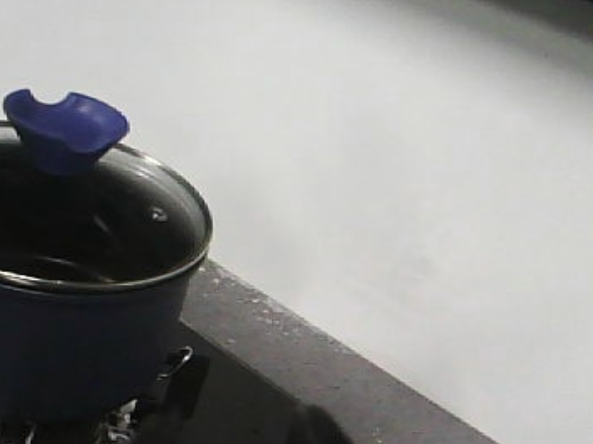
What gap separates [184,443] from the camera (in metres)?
0.499

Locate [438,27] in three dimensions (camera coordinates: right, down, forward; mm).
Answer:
(92, -127, 560)

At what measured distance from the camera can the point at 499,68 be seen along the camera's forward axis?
0.544 meters

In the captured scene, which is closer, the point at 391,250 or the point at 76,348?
the point at 76,348

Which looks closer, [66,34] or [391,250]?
[391,250]

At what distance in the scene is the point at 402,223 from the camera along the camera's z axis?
0.605 metres

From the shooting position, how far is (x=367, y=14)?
58.5 cm

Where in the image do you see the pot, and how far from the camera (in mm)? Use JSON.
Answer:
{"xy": [26, 324], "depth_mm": 353}

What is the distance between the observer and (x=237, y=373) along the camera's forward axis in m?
0.570

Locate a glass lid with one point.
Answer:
[43,206]

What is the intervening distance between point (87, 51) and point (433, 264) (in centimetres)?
36.4

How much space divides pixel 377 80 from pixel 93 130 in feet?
0.831

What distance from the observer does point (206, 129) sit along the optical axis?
68.3 cm

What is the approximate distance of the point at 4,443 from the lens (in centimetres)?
38.4

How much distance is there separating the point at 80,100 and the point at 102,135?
0.118ft

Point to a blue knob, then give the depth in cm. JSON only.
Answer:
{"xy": [65, 132], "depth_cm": 39.0}

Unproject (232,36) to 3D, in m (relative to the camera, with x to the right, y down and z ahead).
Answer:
(-0.050, -0.144, 0.649)

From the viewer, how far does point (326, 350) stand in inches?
25.23

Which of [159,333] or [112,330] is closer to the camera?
[112,330]

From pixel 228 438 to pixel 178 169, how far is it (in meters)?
0.271
